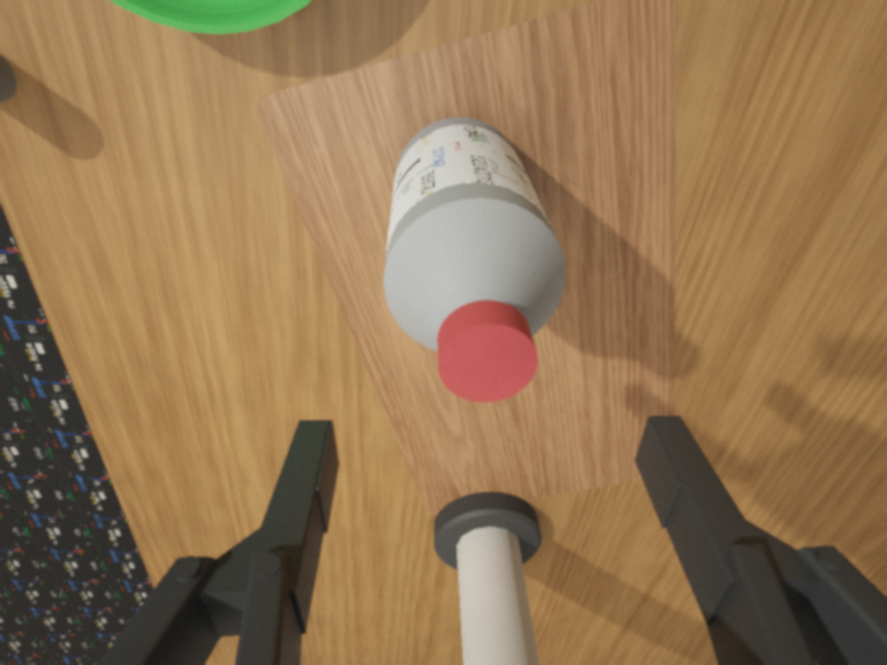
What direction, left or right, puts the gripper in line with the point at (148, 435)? Easy: left.
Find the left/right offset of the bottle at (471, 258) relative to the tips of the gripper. I'd say 2 mm left.
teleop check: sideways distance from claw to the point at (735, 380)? Just about 196 mm right.
